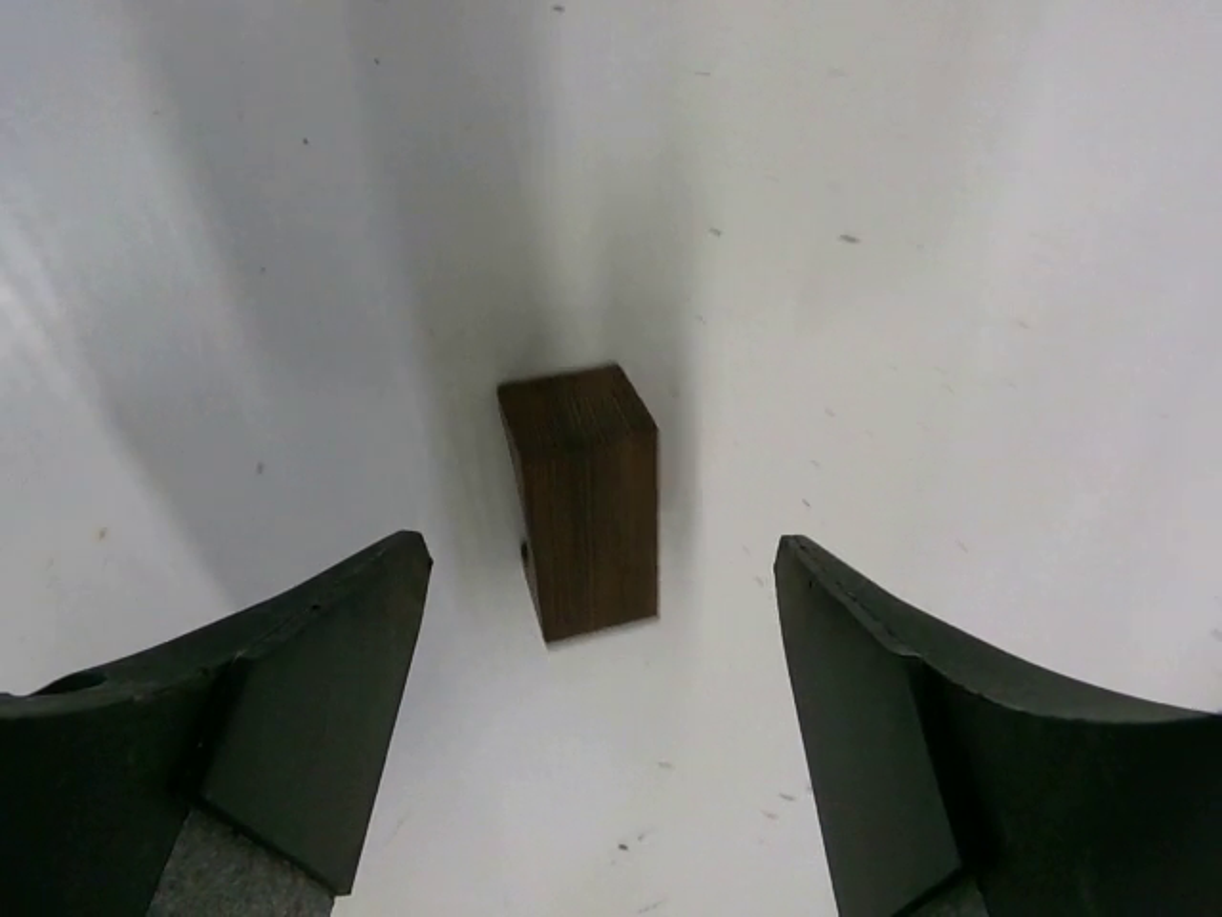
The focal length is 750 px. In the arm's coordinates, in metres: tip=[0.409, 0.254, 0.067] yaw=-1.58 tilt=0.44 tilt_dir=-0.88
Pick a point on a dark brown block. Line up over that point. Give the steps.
Dark brown block: pixel (579, 428)
Spot straight below the gripper: (575, 501)
Offset right in the picture: about 0.004 m
Offset up in the picture: about 0.014 m
Picture right, in the arm's axes = (cos(yaw), sin(yaw)) = (cos(-1.58), sin(-1.58)) = (-0.009, -1.000)
Picture up, in the arm's axes = (-sin(yaw), cos(yaw)) = (1.000, -0.009)
Move = offset right * picture right + offset up * picture up = 0.004 * (-0.009, -1.000) + 0.014 * (1.000, -0.009) = (0.014, -0.004) m
Target = tip + move = (0.409, 0.254) + (0.014, -0.004) = (0.423, 0.250) m
Length of the move = sqrt(0.014^2 + (-0.004)^2) = 0.015 m
Lined up before the move (within 0.02 m)? 0.015 < 0.02, so yes
